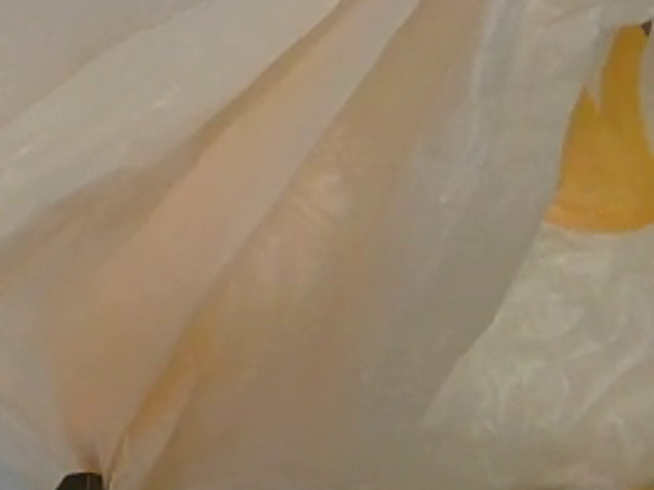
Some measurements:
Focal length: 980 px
Which one is more distant from the lens: the spot at 46,65 or the spot at 177,170?
Answer: the spot at 46,65
Which of the spot at 632,381 or the spot at 195,110 is the shorter distance from the camera?
Answer: the spot at 195,110
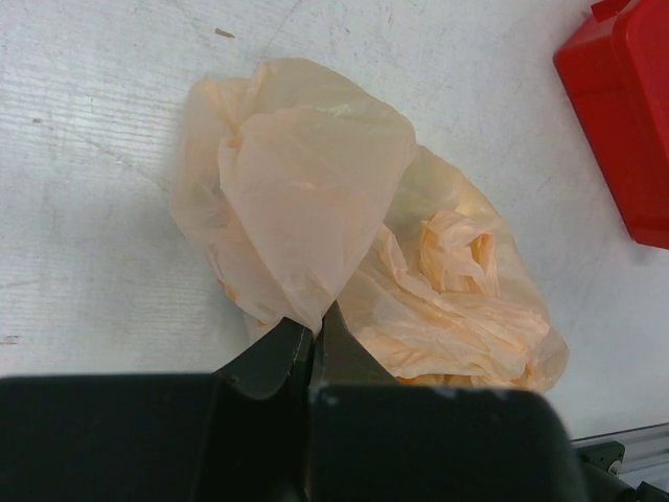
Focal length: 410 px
Which one is more distant from the lens: the spot at 630,372 or the spot at 166,267?
Answer: the spot at 630,372
Which of the spot at 78,271 or the spot at 312,54 is the shorter distance from the camera?
Answer: the spot at 78,271
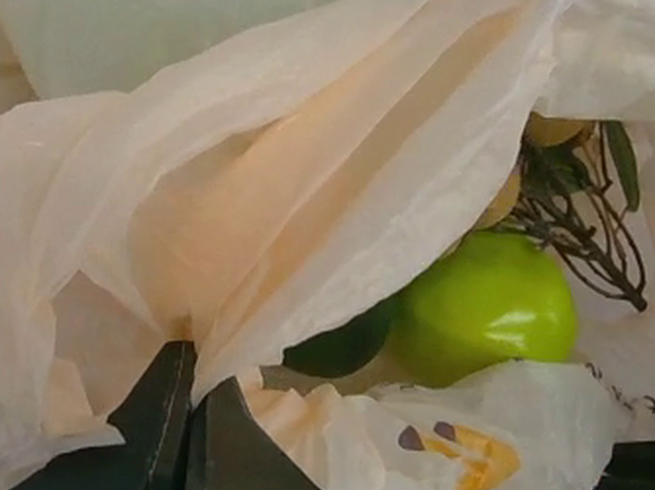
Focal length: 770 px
Which one is more distant from the lens: the spot at 589,208 or the spot at 50,144?
Answer: the spot at 589,208
Which of the spot at 428,97 or the spot at 120,73 is the shorter distance from the camera?
Answer: the spot at 428,97
